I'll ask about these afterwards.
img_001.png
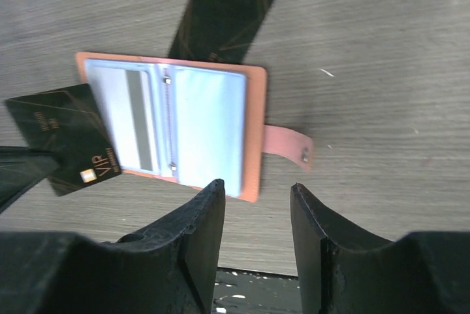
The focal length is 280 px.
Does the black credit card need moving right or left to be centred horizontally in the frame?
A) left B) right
B

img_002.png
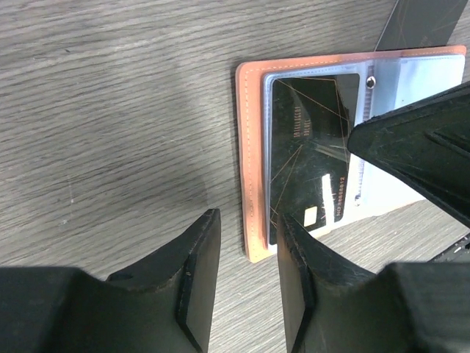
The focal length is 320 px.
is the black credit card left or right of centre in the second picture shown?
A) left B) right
B

